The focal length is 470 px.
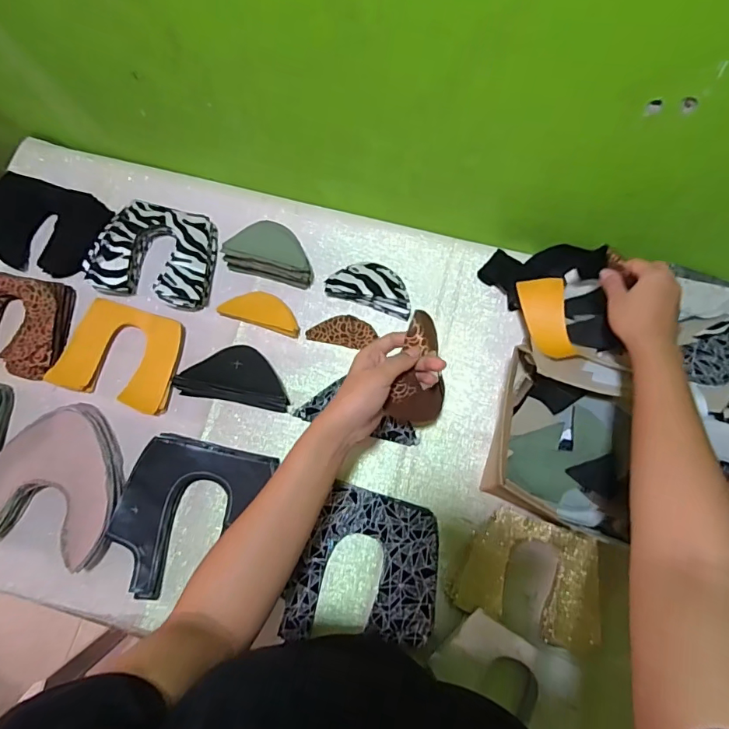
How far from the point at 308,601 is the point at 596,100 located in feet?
1.917

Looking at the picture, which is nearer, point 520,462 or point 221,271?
point 520,462

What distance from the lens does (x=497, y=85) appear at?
1.401 feet

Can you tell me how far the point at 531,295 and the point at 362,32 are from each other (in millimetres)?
331

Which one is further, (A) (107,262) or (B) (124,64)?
(A) (107,262)

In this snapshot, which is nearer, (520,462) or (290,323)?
(520,462)

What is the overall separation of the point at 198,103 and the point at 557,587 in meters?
0.715

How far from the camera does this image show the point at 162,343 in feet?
2.053

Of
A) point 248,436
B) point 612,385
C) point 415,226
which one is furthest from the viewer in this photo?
point 415,226

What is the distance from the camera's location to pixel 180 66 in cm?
52.8

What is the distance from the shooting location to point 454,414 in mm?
614

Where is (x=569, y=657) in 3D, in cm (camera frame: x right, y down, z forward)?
(22.5, 32.1, 51.5)

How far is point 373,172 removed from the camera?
59.8cm

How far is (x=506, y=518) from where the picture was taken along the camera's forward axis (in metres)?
0.562

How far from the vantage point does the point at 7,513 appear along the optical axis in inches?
22.17

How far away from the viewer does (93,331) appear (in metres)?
0.634

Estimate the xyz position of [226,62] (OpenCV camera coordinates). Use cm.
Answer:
(-14.7, -32.0, 50.3)

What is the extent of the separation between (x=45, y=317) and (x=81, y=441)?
0.191 metres

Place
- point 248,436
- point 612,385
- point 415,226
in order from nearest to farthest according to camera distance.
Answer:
point 612,385, point 248,436, point 415,226

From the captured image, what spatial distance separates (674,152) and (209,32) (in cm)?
47.0

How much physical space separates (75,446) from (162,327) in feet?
0.585

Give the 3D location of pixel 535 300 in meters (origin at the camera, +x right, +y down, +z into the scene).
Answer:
(0.207, -0.077, 0.572)

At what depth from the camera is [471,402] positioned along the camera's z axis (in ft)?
2.022
